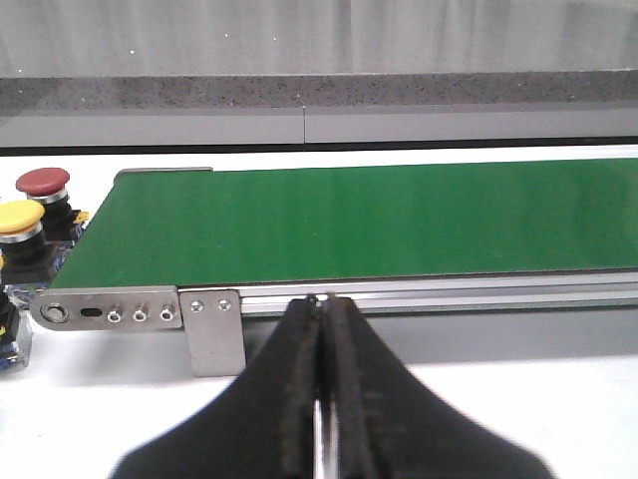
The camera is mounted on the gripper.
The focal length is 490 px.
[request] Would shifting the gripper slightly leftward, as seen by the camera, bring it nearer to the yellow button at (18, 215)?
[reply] yes
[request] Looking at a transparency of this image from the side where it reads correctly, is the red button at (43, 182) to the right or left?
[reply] left
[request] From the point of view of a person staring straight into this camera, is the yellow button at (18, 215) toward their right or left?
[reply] right
